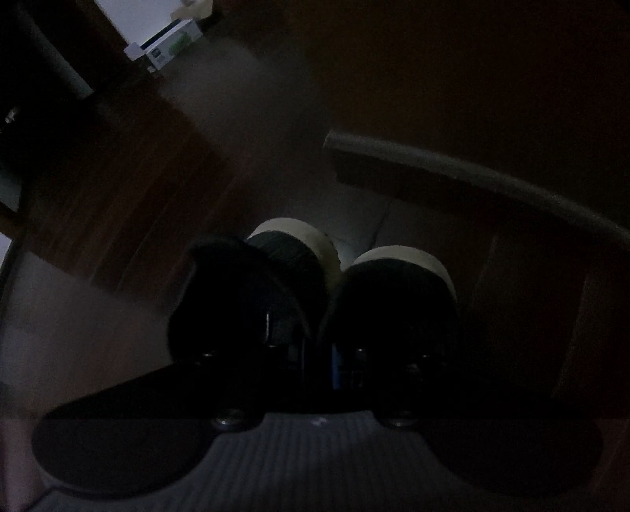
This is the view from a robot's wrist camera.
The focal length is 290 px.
**Question:** Point 126,455 — depth (cm)? Just the number.
**Answer:** 3.9

**Question:** Work out how far the white box @ 165,41 is from point 494,236. I need it in cm. Just the number.
**Answer:** 138.4

**Question:** How far from the camera would you say the white box @ 165,41 is (cm)? Just the number.
**Answer:** 86.4

**Question:** Point 117,340 is how far from the camera (cm)? Just the number.
**Answer:** 34.7

**Question:** Between point 523,371 and point 142,311, what's closest to the camera?
**Answer:** point 523,371

**Question:** Which is the far one, point 541,253 or point 82,378?
**Answer:** point 82,378

**Question:** Can you tell how far point 494,236 is from the camera (cm)? Just the number.
**Answer:** 25.3

**Question:** How far apart, point to point, are point 541,253 and point 142,311 (cm)? Just the number.
**Answer:** 47.9

